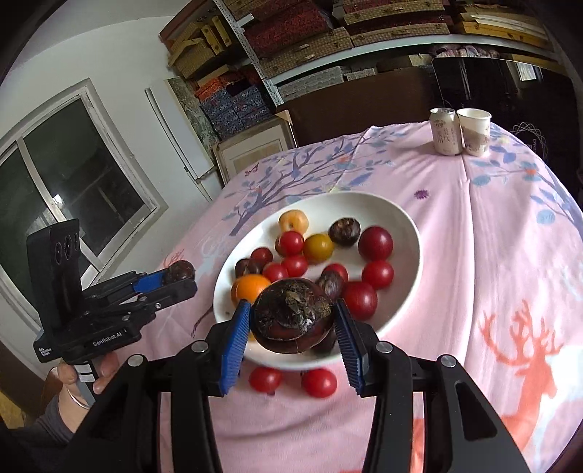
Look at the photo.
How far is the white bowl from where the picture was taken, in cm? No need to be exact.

34 centimeters.

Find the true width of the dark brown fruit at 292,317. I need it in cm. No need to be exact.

4 centimeters.

